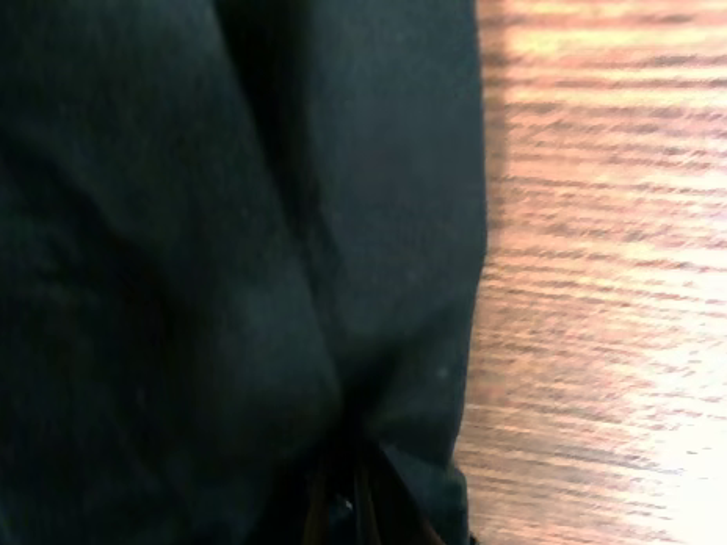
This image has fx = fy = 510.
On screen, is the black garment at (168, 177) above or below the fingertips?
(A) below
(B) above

(B)

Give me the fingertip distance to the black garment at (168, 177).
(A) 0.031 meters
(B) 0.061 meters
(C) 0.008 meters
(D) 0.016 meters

(B)

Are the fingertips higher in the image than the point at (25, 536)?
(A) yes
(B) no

(A)

